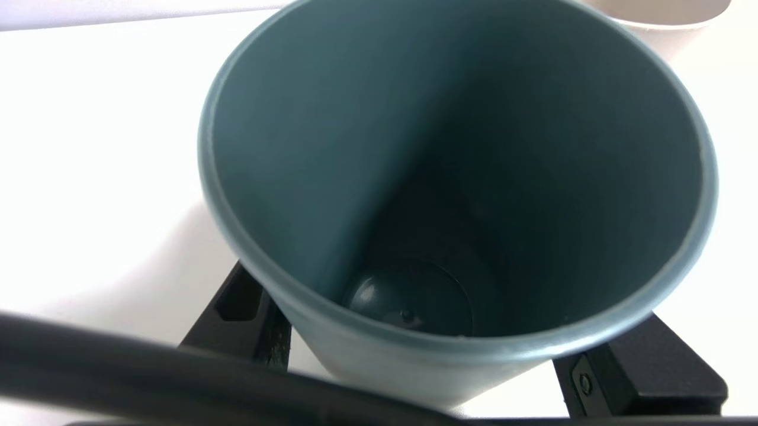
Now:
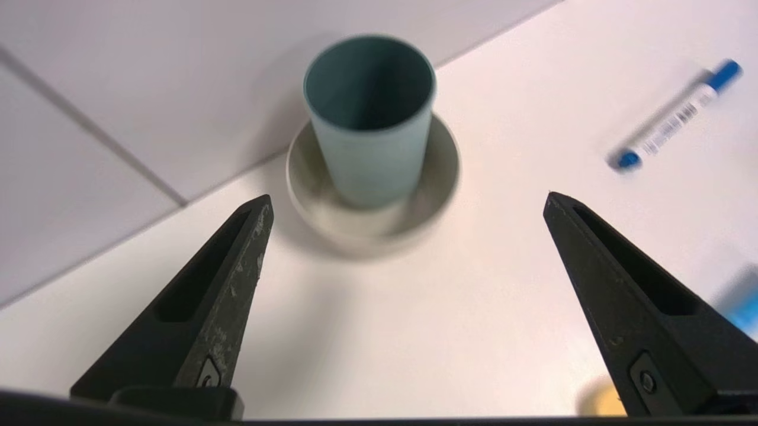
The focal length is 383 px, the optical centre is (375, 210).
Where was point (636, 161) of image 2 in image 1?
out of view
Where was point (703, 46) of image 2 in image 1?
out of view
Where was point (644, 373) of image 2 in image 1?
on the gripper
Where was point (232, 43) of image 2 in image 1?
out of view
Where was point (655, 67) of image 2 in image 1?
out of view
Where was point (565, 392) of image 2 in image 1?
out of view
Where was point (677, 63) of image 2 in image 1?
out of view
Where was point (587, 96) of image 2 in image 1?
out of view
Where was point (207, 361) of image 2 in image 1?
on the gripper
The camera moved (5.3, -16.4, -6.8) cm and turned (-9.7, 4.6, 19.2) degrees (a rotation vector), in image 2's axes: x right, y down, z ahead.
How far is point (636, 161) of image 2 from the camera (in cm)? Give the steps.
In image 1: out of view, so can't triangulate
Estimated depth ≈ 29.7 cm
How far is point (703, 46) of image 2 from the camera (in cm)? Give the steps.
In image 1: out of view, so can't triangulate
Estimated depth ≈ 34.8 cm
